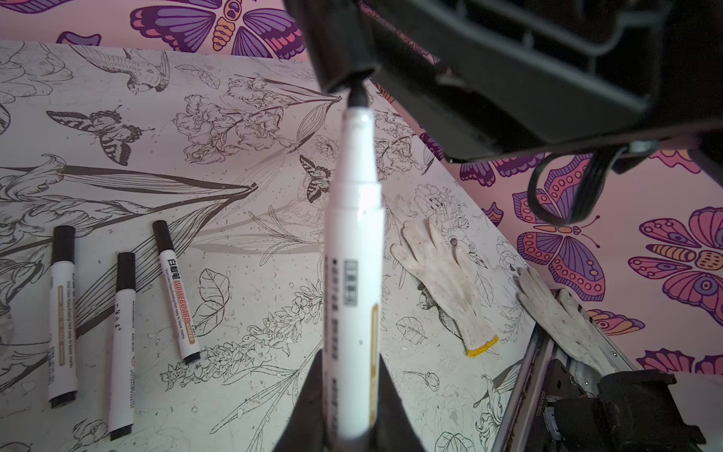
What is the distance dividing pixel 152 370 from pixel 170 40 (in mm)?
465

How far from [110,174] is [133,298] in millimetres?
143

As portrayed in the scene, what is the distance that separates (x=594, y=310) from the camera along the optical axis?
55.2 cm

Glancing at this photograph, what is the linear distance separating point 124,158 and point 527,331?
649 mm

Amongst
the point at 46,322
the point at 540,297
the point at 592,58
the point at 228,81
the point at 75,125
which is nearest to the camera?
the point at 592,58

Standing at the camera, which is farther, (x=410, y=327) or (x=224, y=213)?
(x=410, y=327)

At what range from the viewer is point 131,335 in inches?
8.29

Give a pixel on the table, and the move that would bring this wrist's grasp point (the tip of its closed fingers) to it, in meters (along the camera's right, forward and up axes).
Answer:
(234, 234), offset (-0.134, 0.211, 0.035)

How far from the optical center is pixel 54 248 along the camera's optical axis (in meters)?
0.22

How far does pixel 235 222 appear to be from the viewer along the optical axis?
314 millimetres

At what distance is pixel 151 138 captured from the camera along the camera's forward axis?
0.32 meters

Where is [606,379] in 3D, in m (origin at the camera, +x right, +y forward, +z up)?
(0.313, 0.306, -0.179)

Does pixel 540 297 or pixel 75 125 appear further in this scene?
pixel 540 297

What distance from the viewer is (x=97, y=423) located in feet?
0.61

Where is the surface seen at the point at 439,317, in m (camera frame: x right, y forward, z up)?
(0.137, 0.378, -0.135)

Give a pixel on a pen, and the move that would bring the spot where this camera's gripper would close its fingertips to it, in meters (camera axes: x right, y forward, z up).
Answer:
(354, 254), offset (0.002, -0.041, 0.044)

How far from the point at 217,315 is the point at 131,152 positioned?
0.695 ft

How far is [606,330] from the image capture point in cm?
54.8

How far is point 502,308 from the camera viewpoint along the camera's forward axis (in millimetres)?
450
